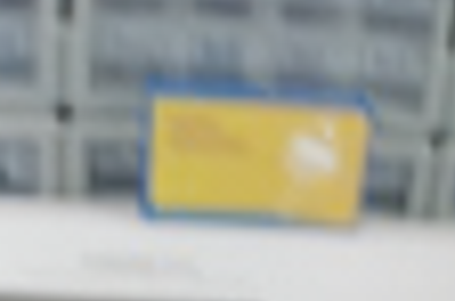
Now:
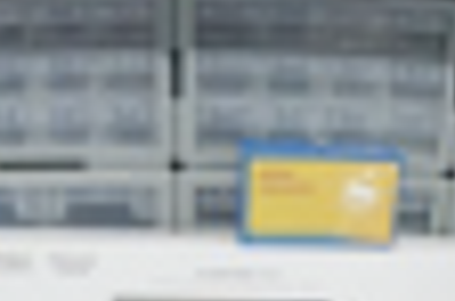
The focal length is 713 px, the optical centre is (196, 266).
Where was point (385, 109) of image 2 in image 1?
[354, 45]
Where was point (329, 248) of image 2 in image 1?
[266, 230]
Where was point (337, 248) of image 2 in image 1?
[277, 230]
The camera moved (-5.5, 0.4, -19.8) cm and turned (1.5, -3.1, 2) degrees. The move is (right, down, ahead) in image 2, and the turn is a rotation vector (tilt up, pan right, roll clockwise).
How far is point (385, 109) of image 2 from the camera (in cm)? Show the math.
Match in image 1: (354, 45)
Lens distortion: too large to triangulate
Estimated depth: about 70.7 cm
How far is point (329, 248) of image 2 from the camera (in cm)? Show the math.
Match in image 1: (266, 230)
Lens distortion: small
With the camera's turn undone = (266, 230) rotated by (-1.5, 3.1, -2) degrees = (304, 245)
Shift in x = 304 - 329 = -25 px
Pixels from centre = 304 - 196 = 108 px
Depth = (focal length * move right - pixels from centre * move ahead) / shift = (713 * (-5.5) - 108 * (-19.8)) / (-25) = (-3921.5 - (-2138.4)) / (-25) = -1783.1 / (-25) = 71.3 cm
